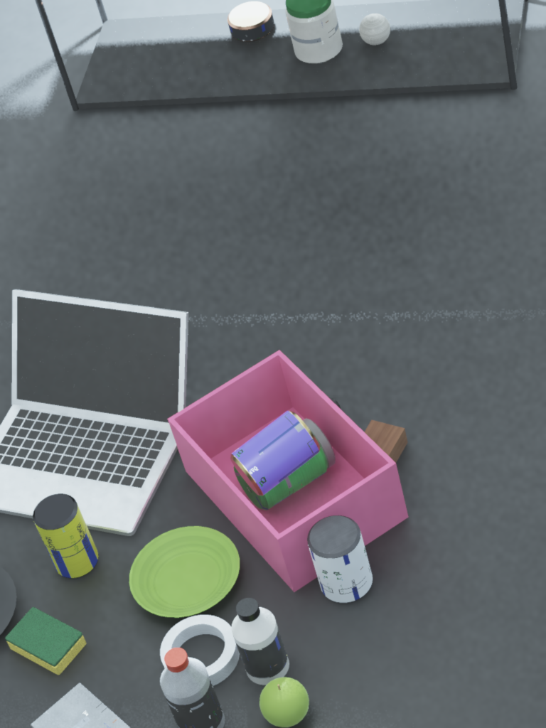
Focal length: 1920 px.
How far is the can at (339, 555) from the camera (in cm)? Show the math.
Real span ≈ 12.6 cm
Edges: (328, 517), (353, 601)
Span in pixels = √((353 − 328)² + (601 − 517)²) = 88 px
Distance = focal length × real span / span in pixels = 1920 × 12.6 / 88 = 274.9 cm
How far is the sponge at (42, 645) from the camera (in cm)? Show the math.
Real span ≈ 6.7 cm
Edges: (34, 661), (57, 619)
Span in pixels = √((57 − 34)² + (661 − 619)²) = 48 px
Distance = focal length × real span / span in pixels = 1920 × 6.7 / 48 = 268.0 cm
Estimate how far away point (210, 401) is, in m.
2.823
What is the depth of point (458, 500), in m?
2.747
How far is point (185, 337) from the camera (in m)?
2.897
